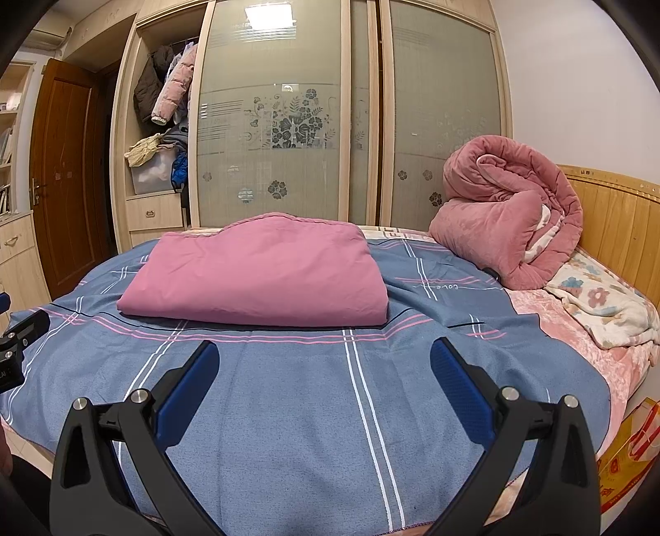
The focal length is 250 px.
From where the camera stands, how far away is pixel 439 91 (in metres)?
1.044

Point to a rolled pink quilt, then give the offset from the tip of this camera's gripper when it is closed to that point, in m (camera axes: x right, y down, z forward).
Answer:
(507, 219), offset (0.592, -0.195, 0.535)

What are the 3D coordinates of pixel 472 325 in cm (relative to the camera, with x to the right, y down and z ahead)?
(28.0, 11.2, 42.1)

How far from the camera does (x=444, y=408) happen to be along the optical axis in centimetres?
25.4

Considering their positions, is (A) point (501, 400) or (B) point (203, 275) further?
(B) point (203, 275)

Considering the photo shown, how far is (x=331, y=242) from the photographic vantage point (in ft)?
1.783

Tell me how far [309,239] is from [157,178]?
123.3 cm

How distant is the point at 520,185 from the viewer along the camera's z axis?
69.2cm

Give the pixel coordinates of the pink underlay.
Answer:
[578, 342]

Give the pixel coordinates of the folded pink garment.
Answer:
[260,272]

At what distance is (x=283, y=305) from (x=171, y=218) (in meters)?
1.223

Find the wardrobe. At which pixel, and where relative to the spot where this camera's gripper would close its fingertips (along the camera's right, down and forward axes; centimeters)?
[289, 124], offset (-18.5, -74.4, 97.1)

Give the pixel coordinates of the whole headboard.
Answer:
[619,223]

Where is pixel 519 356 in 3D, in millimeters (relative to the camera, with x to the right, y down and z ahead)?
(317, 146, 309)

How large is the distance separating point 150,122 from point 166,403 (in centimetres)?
176.6

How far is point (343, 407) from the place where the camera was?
269 mm

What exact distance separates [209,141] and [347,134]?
70.8 cm

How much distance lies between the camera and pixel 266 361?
342 millimetres

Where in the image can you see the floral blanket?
(602, 305)

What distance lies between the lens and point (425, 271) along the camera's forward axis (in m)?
0.695

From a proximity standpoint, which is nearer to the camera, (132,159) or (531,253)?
(531,253)

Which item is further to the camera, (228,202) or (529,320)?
(228,202)

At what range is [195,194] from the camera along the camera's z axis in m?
1.174
